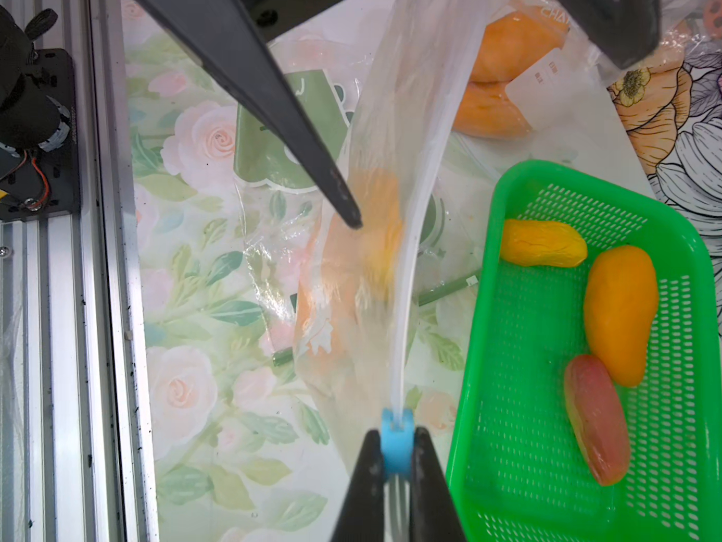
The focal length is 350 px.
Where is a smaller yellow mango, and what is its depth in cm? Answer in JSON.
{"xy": [537, 243], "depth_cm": 41.5}
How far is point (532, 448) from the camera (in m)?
0.389
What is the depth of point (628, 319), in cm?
39.1
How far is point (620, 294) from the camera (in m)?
0.397
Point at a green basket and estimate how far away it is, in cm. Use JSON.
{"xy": [527, 493], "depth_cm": 37.5}
